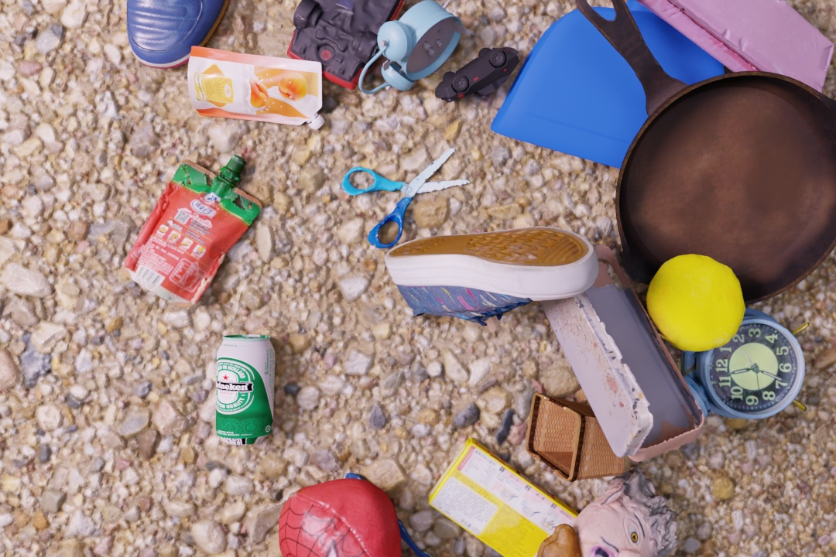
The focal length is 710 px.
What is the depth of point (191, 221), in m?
0.666
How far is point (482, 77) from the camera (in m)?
0.692
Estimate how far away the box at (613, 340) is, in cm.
65.2
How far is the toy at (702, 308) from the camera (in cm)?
67.5
